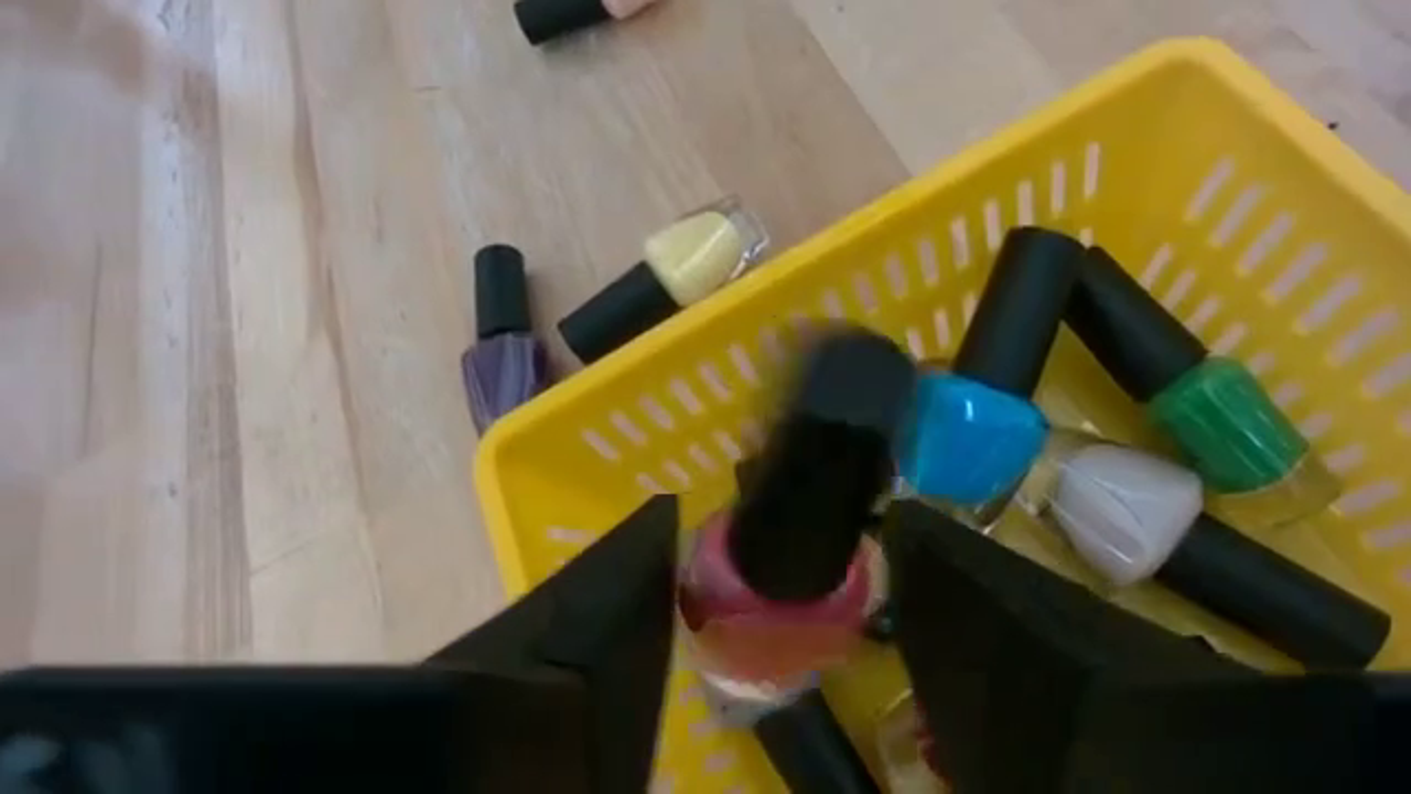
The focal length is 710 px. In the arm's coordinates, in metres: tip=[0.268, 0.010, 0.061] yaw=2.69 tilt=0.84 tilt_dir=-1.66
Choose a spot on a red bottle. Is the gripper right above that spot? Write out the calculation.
Red bottle: pixel (770, 614)
Spot straight below the gripper: (779, 521)
Offset right in the image ≈ 0.002 m
Offset up in the image ≈ -0.015 m
Image right, in the arm's axes = (cos(yaw), sin(yaw)) = (cos(2.69), sin(2.69)) = (-0.900, 0.436)
Image up, in the arm's axes = (-sin(yaw), cos(yaw)) = (-0.436, -0.900)
Move = offset right · image right + offset up · image up = 0.002 · (-0.900, 0.436) + (-0.015) · (-0.436, -0.900) = (0.005, 0.014) m
Goal = tip + move = (0.268, 0.010) + (0.005, 0.014) = (0.273, 0.024) m
Distance to move = √(0.005² + 0.014²) = 0.015 m
Lined up (within 0.02 m)? 0.015 < 0.02, so yes
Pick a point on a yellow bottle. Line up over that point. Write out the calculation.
Yellow bottle: pixel (671, 270)
Spot straight below the gripper: (779, 521)
Offset right in the image ≈ -0.041 m
Offset up in the image ≈ 0.081 m
Image right, in the arm's axes = (cos(yaw), sin(yaw)) = (cos(2.69), sin(2.69)) = (-0.900, 0.436)
Image up, in the arm's axes = (-sin(yaw), cos(yaw)) = (-0.436, -0.900)
Move = offset right · image right + offset up · image up = -0.041 · (-0.900, 0.436) + 0.081 · (-0.436, -0.900) = (0.002, -0.091) m
Goal = tip + move = (0.268, 0.010) + (0.002, -0.091) = (0.270, -0.081) m
Distance to move = √(0.002² + (-0.091)²) = 0.091 m
Lined up already (within 0.02 m)? 0.091 ≥ 0.02, so no
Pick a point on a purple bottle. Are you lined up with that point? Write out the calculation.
Purple bottle: pixel (505, 349)
Spot straight below the gripper: (779, 521)
Offset right in the image ≈ -0.090 m
Offset up in the image ≈ 0.065 m
Image right, in the arm's axes = (cos(yaw), sin(yaw)) = (cos(2.69), sin(2.69)) = (-0.900, 0.436)
Image up, in the arm's axes = (-sin(yaw), cos(yaw)) = (-0.436, -0.900)
Move = offset right · image right + offset up · image up = -0.090 · (-0.900, 0.436) + 0.065 · (-0.436, -0.900) = (0.053, -0.098) m
Goal = tip + move = (0.268, 0.010) + (0.053, -0.098) = (0.321, -0.088) m
Distance to move = √(0.053² + (-0.098)²) = 0.111 m
Lined up (within 0.02 m)? 0.111 ≥ 0.02, so no
